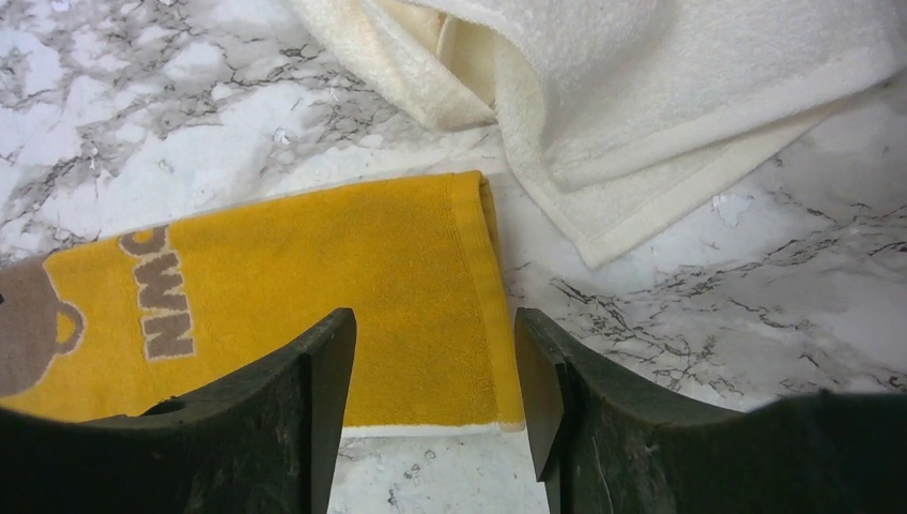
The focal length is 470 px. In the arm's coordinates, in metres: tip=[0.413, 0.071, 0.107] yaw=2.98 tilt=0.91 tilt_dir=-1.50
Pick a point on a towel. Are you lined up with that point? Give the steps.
Towel: at (650, 93)
Where the gripper would land, going straight down: (487, 296)
Gap right in the picture ≈ 0.074 m
Gap up in the picture ≈ 0.089 m
Picture right, in the arm's axes = (cos(yaw), sin(yaw)) = (cos(2.98), sin(2.98)) = (-0.987, 0.161)
Picture up, in the arm's axes = (-sin(yaw), cos(yaw)) = (-0.161, -0.987)
Move = gap right × picture right + gap up × picture up = 0.074 × (-0.987, 0.161) + 0.089 × (-0.161, -0.987) = (-0.087, -0.076) m
Goal = tip + move = (0.413, 0.071) + (-0.087, -0.076) = (0.326, -0.005) m
Length of the move = √((-0.087)² + (-0.076)²) = 0.116 m
Lined up (within 0.02 m)? 0.116 ≥ 0.02, so no
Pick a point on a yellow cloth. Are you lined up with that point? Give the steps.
Yellow cloth: at (168, 302)
Where the gripper would land, going straight down: (487, 296)
Gap right in the picture ≈ -0.204 m
Gap up in the picture ≈ -0.008 m
Picture right, in the arm's axes = (cos(yaw), sin(yaw)) = (cos(2.98), sin(2.98)) = (-0.987, 0.161)
Picture up, in the arm's axes = (-sin(yaw), cos(yaw)) = (-0.161, -0.987)
Move = gap right × picture right + gap up × picture up = -0.204 × (-0.987, 0.161) + (-0.008) × (-0.161, -0.987) = (0.203, -0.025) m
Goal = tip + move = (0.413, 0.071) + (0.203, -0.025) = (0.616, 0.046) m
Length of the move = √(0.203² + (-0.025)²) = 0.205 m
Lined up (within 0.02 m)? 0.205 ≥ 0.02, so no
